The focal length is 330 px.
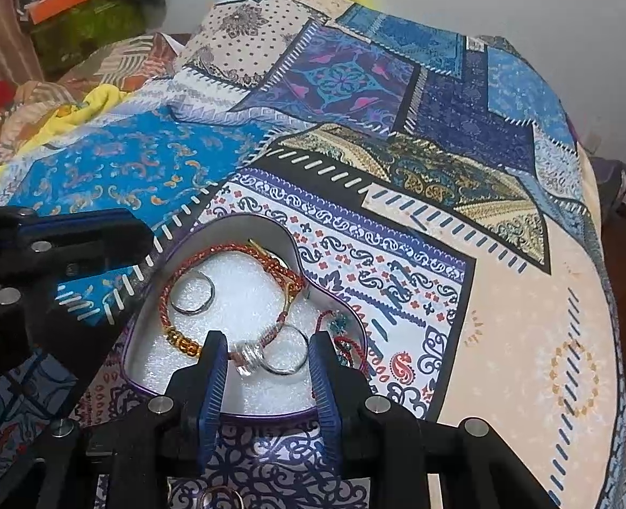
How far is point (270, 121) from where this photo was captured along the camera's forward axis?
1.077 feet

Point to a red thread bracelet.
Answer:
(340, 335)

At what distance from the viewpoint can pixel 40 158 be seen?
24.5 centimetres

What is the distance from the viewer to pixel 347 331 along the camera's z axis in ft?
0.471

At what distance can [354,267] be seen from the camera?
19.3cm

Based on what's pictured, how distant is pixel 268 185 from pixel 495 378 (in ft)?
0.609

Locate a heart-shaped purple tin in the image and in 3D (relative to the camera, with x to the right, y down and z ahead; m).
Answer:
[145,318], at (-0.071, 0.028, 0.128)

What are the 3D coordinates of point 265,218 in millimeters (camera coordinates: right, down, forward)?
(-23, -18, 163)

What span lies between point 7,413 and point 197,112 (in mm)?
382

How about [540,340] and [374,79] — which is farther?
[374,79]

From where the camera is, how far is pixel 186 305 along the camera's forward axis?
0.466 ft

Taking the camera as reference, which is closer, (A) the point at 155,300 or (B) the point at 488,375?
(A) the point at 155,300

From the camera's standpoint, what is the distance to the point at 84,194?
20.7 cm

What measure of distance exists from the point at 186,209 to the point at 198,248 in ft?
0.184

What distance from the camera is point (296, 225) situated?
0.203 m

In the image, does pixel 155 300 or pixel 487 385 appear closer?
pixel 155 300

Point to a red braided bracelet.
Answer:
[220, 255]

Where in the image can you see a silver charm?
(247, 355)

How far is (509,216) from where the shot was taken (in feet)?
0.782

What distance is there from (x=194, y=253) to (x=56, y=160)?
0.688 feet

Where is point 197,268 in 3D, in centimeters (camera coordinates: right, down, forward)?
(-5.6, 0.7, 15.4)
